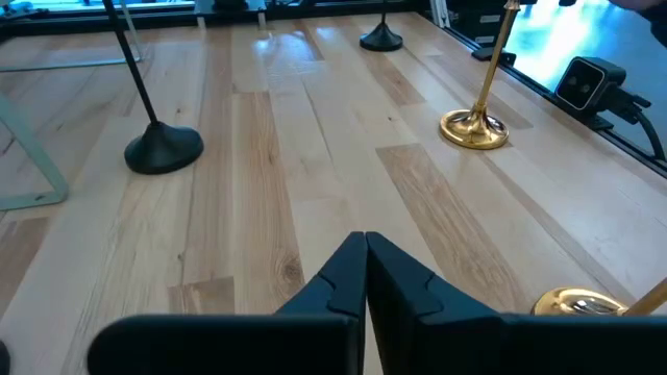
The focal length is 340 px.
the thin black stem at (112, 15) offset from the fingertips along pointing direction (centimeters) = 17.8
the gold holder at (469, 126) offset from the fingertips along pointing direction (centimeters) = 24.5
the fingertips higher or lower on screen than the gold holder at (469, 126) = lower
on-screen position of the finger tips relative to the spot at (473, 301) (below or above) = above
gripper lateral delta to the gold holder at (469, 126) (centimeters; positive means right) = 12.3
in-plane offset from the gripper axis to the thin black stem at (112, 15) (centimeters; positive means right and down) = (-17.6, -9.3)
